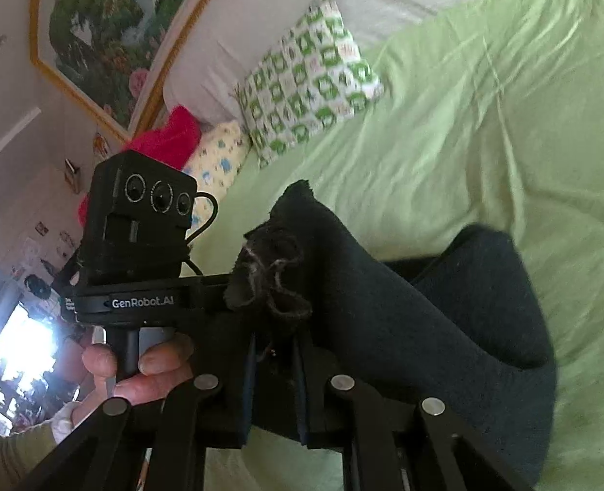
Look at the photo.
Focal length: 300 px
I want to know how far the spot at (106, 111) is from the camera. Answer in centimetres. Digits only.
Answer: 121.7
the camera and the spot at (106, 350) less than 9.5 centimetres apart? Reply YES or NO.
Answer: NO.
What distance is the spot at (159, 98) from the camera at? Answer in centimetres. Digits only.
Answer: 102.9
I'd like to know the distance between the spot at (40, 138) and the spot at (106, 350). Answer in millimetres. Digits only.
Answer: 2767
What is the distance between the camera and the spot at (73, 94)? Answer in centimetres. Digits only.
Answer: 114.3
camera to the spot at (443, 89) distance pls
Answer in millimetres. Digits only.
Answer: 322
